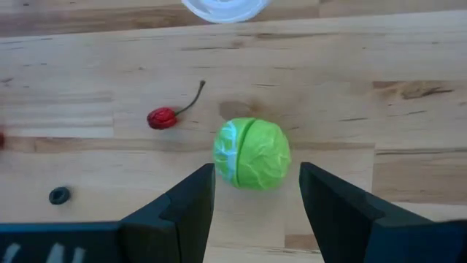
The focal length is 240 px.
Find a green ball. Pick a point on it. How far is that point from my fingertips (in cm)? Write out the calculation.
Where the fingertips would meet: at (258, 172), depth ≈ 10.9 cm
Green ball: at (252, 152), depth ≈ 14.5 cm
Forward = object depth - fingertip depth = 14.5 - 10.9 = 3.6 cm
Right of the fingertips ≈ -0.1 cm
Down from the fingertips ≈ -0.6 cm
Straight-line distance = √(forward² + right² + down²) = √(3.6² + (-0.1)² + (-0.6)²) = 3.7 cm
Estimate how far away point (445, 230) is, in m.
0.040
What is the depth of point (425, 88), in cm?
16.8
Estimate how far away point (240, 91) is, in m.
0.185
